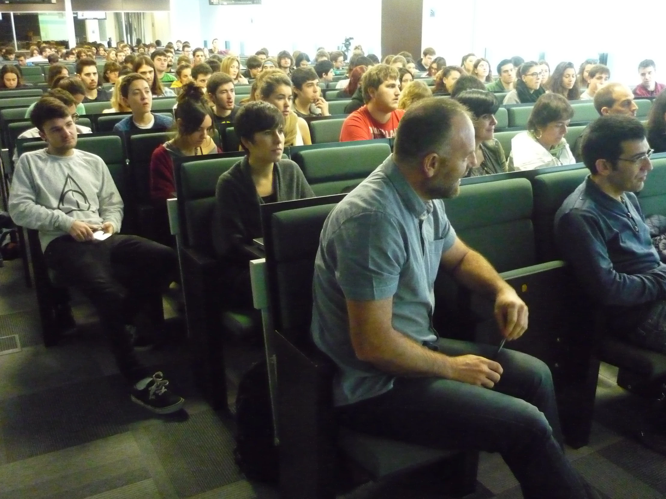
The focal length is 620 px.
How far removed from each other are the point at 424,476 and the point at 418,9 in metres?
9.55

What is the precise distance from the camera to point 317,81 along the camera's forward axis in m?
4.52

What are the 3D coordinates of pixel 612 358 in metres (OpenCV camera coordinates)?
(0.88, 0.34, 1.94)

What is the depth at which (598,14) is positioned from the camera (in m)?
8.21

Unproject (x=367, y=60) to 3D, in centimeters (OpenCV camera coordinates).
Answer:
(37, -204, 664)

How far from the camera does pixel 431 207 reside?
1.52m

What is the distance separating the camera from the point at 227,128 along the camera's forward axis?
12.1ft

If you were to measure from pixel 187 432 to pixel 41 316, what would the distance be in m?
1.08

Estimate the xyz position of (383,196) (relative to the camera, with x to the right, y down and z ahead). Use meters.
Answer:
(0.11, -0.12, 1.36)

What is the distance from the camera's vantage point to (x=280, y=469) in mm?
1734

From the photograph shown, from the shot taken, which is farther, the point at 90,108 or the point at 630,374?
the point at 90,108

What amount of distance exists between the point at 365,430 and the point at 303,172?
1.46m

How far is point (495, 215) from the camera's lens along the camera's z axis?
2.06m

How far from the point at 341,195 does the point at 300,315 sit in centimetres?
39

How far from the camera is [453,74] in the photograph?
5.66 m

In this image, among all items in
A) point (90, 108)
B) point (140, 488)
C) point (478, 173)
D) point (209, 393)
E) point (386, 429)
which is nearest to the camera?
point (386, 429)

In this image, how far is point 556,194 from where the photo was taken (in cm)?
216

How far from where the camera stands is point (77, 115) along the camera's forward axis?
12.3 feet

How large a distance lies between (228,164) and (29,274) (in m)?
1.80

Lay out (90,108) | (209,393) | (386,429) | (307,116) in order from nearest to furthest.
(386,429) < (209,393) < (307,116) < (90,108)

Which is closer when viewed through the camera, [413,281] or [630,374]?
[413,281]

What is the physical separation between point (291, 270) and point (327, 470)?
50cm

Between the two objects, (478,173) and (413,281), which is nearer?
(413,281)
